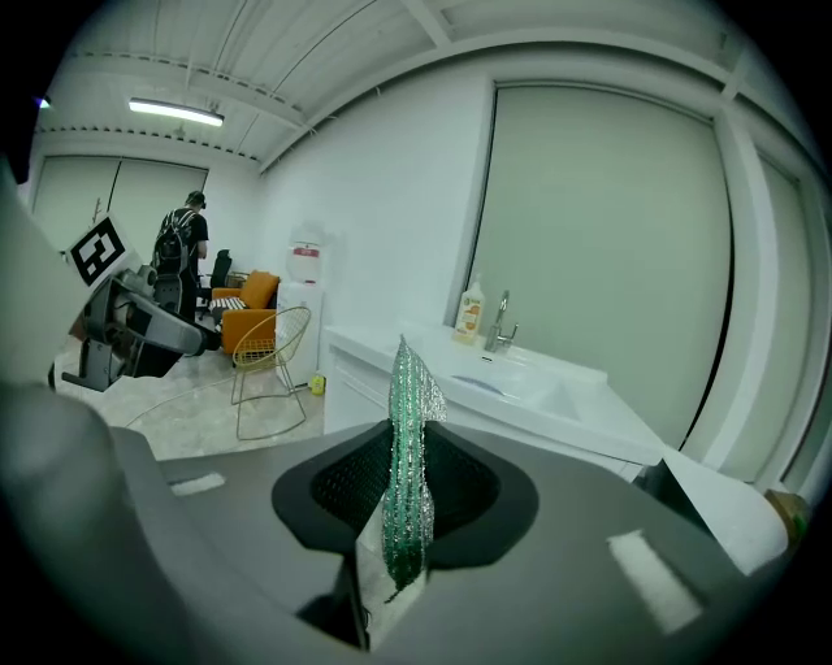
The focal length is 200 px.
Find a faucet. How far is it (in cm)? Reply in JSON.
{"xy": [495, 338], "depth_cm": 77.2}
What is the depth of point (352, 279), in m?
1.27
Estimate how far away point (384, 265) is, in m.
1.12
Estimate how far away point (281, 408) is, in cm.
116.3
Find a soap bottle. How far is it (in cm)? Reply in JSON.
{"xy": [472, 301], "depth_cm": 77.5}
